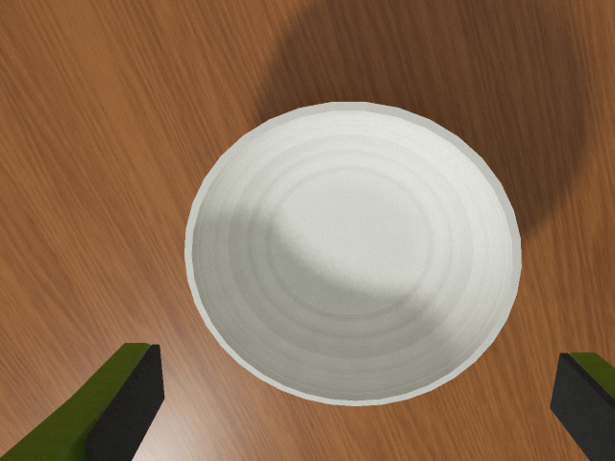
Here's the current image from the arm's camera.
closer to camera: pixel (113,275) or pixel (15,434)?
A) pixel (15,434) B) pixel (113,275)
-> B
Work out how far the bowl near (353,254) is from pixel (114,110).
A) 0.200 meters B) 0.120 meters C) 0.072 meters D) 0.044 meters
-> B
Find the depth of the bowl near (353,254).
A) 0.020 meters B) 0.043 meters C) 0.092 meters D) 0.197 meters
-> D
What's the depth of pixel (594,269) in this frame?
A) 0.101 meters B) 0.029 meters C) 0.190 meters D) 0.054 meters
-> C
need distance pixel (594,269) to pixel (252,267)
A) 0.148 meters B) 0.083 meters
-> A
